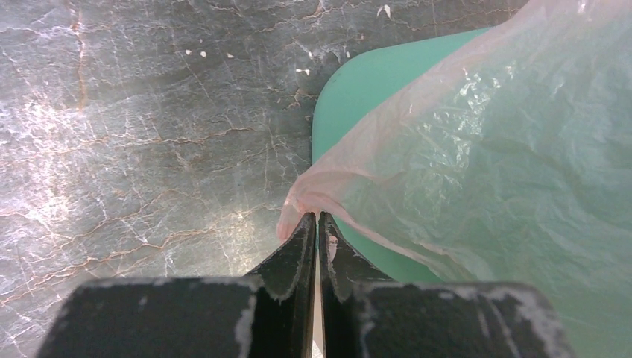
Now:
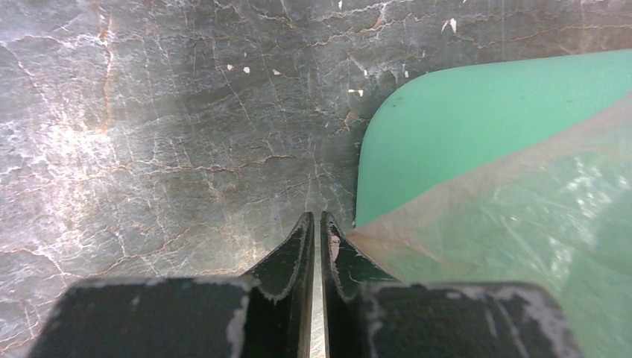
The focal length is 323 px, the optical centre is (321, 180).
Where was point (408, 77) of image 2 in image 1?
[349, 57]
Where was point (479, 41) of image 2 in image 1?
[412, 24]
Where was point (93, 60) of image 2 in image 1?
[67, 47]
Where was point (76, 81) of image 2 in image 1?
[53, 66]
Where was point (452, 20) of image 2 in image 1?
[386, 6]
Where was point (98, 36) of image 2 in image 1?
[70, 27]
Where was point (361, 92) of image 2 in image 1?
[307, 71]
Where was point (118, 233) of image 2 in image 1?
[99, 198]
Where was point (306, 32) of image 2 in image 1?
[254, 20]
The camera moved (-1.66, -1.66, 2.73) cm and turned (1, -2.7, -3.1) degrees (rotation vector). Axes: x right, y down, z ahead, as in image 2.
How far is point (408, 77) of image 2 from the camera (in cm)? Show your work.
Same point in image 1: (349, 57)
Lens distortion: small
Corrected for the turn = (349, 57) rotated by (-1, 2.7, 3.1) degrees = (371, 65)
Shift in x = 371 − 408 = -37 px
Pixels from centre = 371 − 321 = 50 px
Depth = (focal length × move right − pixels from centre × move ahead) / shift = (323 × (-1.66) − 50 × 2.73) / (-37) = (-536.18 − 136.5) / (-37) = -672.68 / (-37) = 18.2 cm
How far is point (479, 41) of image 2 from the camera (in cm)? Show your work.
Same point in image 1: (412, 24)
Lens distortion: small
Corrected for the turn = (412, 24) rotated by (-1, 2.7, 3.1) degrees = (436, 34)
Shift in x = 436 − 479 = -43 px
Pixels from centre = 436 − 321 = 115 px
Depth = (focal length × move right − pixels from centre × move ahead) / shift = (323 × (-1.66) − 115 × 2.73) / (-43) = (-536.18 − 313.95) / (-43) = -850.13 / (-43) = 19.8 cm
